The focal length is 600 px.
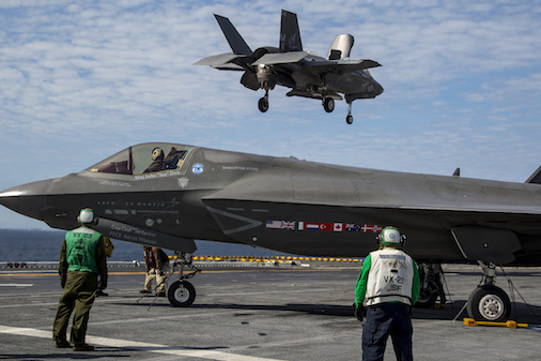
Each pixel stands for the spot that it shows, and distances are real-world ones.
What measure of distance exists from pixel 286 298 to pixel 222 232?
4995 mm

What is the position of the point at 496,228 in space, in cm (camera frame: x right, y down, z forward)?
(506, 107, 1340)

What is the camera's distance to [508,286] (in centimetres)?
2630

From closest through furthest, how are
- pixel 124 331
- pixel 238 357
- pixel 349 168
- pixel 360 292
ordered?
pixel 360 292
pixel 238 357
pixel 124 331
pixel 349 168

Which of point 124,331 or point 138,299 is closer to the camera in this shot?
point 124,331

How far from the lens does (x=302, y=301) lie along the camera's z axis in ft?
56.7

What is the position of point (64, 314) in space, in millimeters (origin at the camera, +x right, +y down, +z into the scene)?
(-2954, 1915, 8661)

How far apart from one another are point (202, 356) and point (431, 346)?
386 centimetres

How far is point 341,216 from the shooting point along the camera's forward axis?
45.2ft

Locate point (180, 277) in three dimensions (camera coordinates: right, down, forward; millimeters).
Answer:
(-2171, 2333, 14458)

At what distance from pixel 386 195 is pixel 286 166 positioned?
2.54 meters

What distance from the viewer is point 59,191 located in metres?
13.7

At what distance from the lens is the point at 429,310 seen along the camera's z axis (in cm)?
1634

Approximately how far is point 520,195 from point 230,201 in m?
7.41

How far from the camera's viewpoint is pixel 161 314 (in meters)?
12.8

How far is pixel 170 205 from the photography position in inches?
551

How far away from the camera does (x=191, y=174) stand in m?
14.2

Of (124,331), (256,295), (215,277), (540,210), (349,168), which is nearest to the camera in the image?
(124,331)

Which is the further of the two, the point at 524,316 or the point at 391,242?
the point at 524,316

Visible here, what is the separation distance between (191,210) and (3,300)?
5318 mm

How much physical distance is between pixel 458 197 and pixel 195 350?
8.47 metres

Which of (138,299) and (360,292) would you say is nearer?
(360,292)

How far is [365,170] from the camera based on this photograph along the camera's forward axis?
49.1 feet
